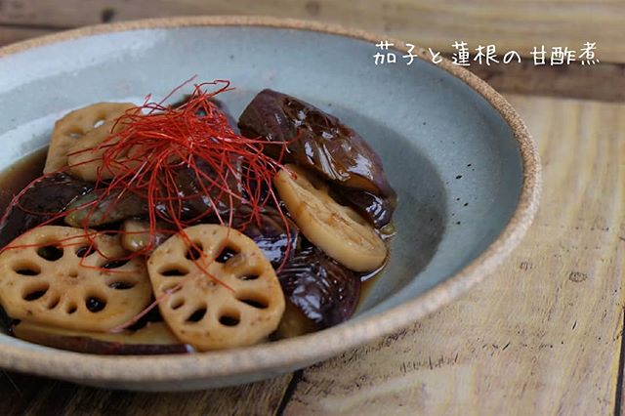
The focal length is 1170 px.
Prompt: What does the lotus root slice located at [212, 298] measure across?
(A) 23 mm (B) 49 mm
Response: B

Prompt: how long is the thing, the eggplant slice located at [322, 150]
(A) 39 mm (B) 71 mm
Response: B

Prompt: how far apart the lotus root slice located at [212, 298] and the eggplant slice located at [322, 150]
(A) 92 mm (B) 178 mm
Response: A

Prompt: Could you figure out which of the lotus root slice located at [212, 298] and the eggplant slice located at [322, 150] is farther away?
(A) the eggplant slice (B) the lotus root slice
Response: A

